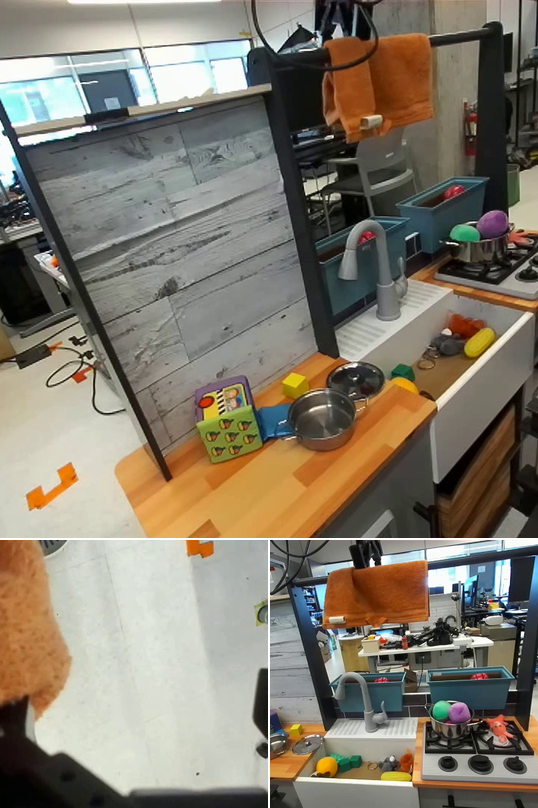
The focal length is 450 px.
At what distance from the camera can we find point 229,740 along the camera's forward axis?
192.9cm

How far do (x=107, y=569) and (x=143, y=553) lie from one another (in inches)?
5.24

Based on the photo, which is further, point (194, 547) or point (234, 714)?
point (234, 714)

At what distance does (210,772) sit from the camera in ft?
6.376

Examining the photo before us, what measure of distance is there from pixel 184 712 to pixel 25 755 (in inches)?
65.39

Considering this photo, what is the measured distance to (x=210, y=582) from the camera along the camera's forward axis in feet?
5.168

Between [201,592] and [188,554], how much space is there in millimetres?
149

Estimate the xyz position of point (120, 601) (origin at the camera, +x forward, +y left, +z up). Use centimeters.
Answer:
(142.2, 4.4, 23.0)

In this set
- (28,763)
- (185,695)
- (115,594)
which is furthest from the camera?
(185,695)

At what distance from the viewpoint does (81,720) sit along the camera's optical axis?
4.967 ft

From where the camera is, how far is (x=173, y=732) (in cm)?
175.1

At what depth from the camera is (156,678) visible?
161.3cm

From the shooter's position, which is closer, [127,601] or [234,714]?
[127,601]

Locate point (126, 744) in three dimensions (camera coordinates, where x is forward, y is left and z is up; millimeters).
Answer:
(1650, 32, -251)

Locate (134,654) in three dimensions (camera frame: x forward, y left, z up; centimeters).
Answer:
(152.5, 0.0, 6.5)

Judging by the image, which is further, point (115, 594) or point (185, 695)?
point (185, 695)

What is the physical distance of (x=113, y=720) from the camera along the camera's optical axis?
158.4 cm

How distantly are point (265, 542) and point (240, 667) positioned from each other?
1.540 feet

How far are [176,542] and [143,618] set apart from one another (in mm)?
263

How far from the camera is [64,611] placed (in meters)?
1.340

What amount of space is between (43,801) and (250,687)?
184.6cm

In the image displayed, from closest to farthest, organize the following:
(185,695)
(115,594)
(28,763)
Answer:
(28,763), (115,594), (185,695)

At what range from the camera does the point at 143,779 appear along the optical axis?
1754mm
